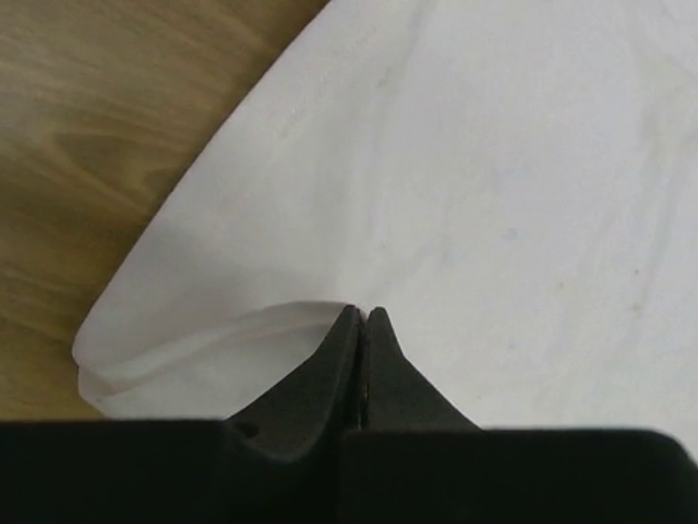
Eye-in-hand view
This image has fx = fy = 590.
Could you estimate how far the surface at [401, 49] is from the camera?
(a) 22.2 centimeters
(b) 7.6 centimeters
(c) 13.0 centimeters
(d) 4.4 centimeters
a
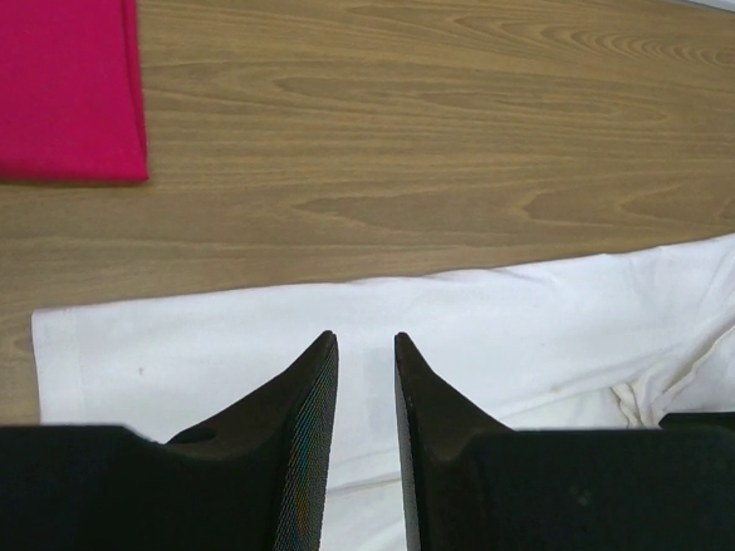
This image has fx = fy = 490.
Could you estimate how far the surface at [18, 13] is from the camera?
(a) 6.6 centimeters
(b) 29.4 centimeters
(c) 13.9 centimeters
b
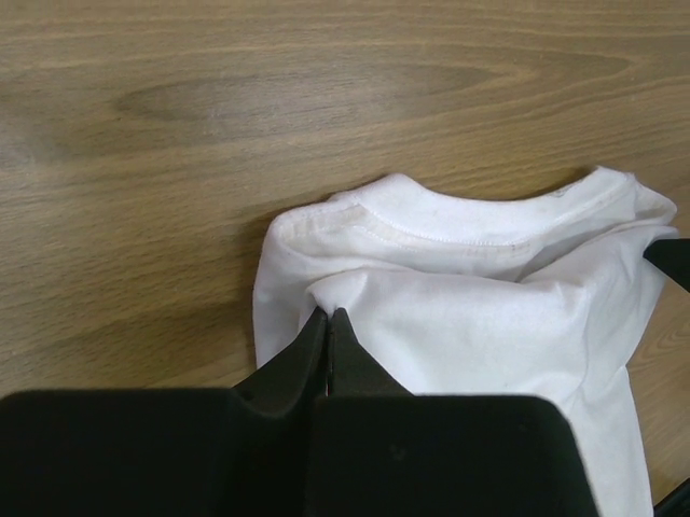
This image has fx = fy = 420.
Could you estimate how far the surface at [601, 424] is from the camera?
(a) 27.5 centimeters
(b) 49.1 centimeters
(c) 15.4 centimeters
a
